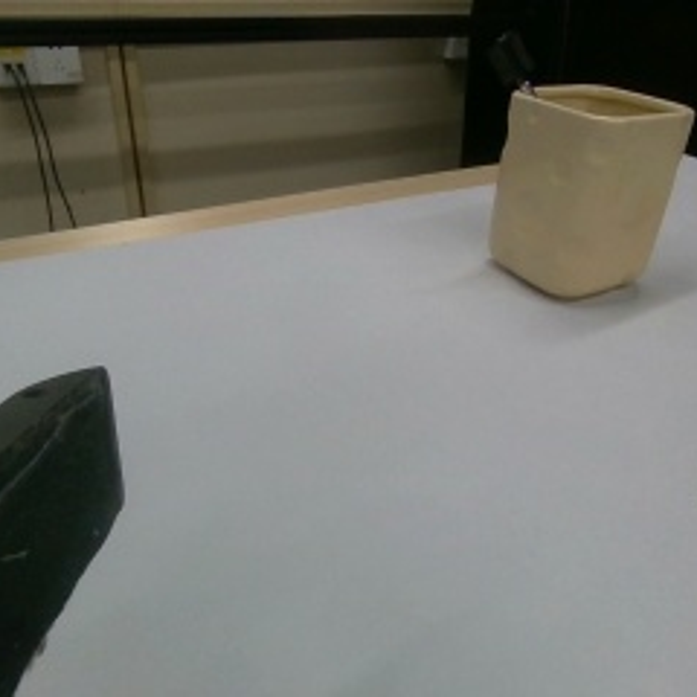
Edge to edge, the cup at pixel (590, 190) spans 9.8 cm.
